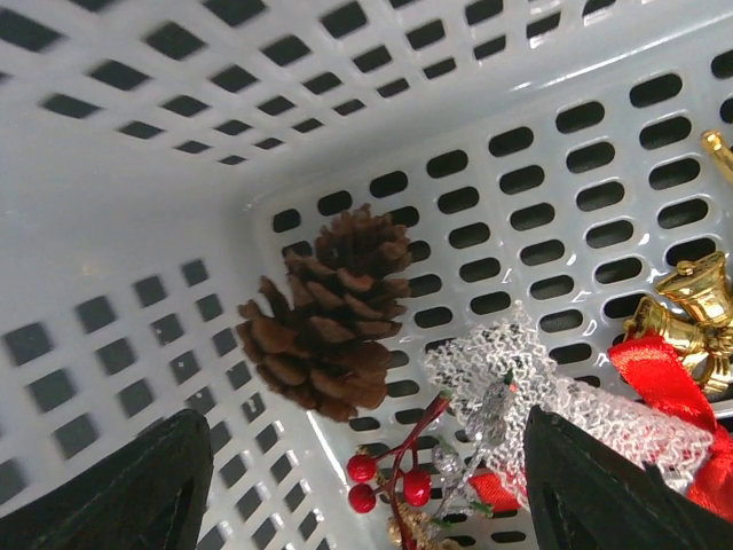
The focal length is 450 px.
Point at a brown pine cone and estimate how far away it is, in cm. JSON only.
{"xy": [316, 354], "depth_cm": 9.9}
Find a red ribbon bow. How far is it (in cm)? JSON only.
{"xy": [647, 361], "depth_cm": 10.7}
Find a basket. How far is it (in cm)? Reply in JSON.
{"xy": [184, 138], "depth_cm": 8.7}
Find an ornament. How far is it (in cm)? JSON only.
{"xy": [701, 337], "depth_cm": 10.6}
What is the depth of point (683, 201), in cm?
10.1
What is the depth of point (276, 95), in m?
0.082
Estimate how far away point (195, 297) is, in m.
0.117
